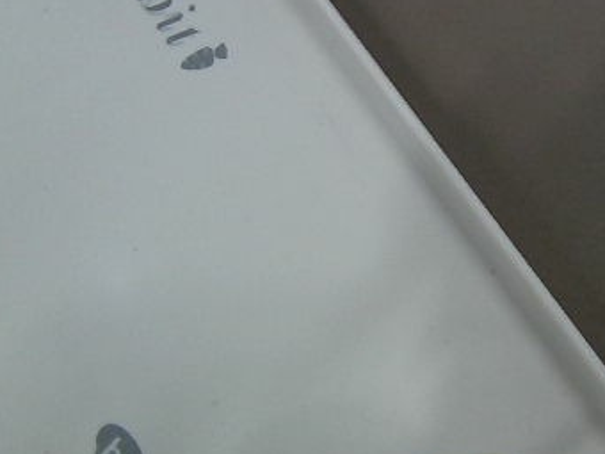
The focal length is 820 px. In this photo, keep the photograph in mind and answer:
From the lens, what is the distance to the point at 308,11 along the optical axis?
0.258 metres

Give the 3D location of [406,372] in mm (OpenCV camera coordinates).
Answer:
(30, 42, 239)

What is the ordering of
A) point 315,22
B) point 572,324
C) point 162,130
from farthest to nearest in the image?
1. point 162,130
2. point 315,22
3. point 572,324

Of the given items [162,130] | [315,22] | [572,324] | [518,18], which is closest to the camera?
[572,324]

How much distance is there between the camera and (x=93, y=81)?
0.952 ft

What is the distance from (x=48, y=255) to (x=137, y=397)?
0.059 metres

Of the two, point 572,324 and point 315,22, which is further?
point 315,22

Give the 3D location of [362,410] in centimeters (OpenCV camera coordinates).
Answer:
(1.8, 5.3, 24.3)

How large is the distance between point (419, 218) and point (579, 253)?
0.047 metres

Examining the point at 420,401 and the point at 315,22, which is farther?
the point at 315,22

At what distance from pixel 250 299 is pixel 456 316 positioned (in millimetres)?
66

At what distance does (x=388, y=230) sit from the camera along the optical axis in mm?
244

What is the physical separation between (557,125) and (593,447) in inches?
3.47

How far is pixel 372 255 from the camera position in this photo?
0.806ft

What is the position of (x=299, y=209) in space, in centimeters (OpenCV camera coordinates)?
(-0.1, -0.6, 25.6)

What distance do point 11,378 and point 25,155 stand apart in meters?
0.076

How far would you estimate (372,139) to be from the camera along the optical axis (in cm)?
24.8

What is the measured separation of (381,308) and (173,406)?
7.6 cm

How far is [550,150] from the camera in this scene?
0.228m

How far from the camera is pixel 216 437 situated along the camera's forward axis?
0.262 meters

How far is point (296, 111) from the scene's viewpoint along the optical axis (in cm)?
25.9

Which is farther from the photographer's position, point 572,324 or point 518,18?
point 518,18

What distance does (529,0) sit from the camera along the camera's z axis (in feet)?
0.765
